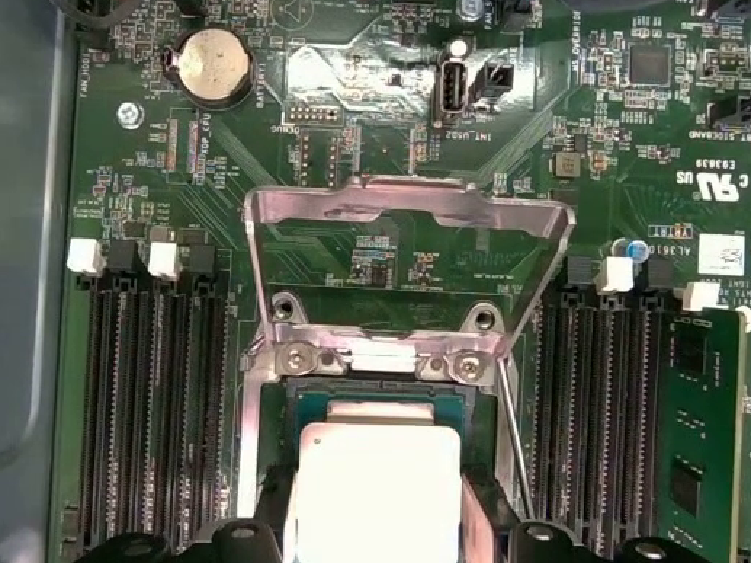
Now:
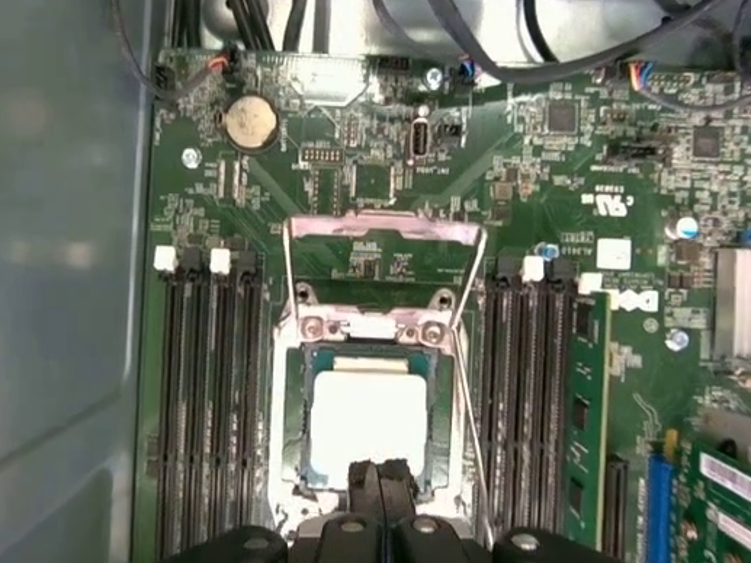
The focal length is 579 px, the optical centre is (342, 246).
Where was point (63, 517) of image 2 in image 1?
out of view
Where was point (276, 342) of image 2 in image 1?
[246, 376]
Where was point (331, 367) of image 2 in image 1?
[325, 414]
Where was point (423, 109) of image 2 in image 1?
[458, 46]
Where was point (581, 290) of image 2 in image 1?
[688, 306]
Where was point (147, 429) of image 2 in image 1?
[64, 497]
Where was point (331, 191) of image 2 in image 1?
[326, 163]
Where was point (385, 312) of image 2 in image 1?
[401, 335]
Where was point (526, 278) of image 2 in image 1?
[608, 288]
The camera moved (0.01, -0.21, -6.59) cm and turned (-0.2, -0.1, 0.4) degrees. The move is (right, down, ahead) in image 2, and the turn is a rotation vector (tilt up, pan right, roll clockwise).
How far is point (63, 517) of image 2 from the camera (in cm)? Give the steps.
Same point in image 1: out of view, so can't triangulate
Depth ≈ 17.5 cm
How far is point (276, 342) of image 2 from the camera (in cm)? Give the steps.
Same point in image 1: (246, 376)
Lens distortion: small
Without the rotation = (246, 376) rotated by (0.2, 0.1, -0.4) degrees = (248, 375)
Disparity in y = 375 − 342 = 33 px
Pixels from centre = 375 − 246 = 129 px
Depth = (focal length × move down − pixels from centre × move ahead) / disparity = (579 × (-0.21) − 129 × (-6.59)) / 33 = (-121.59 − (-850.11)) / 33 = 728.52 / 33 = 22.1 cm
